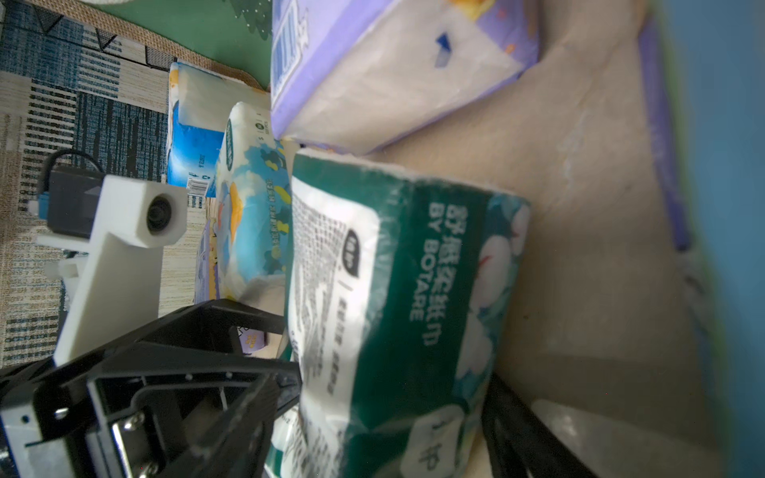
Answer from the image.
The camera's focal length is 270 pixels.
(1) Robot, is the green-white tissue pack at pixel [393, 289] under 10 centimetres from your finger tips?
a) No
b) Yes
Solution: b
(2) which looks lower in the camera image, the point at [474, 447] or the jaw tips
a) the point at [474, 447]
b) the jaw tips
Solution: a
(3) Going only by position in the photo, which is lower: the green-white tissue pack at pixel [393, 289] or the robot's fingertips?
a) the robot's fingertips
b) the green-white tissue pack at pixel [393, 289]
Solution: a
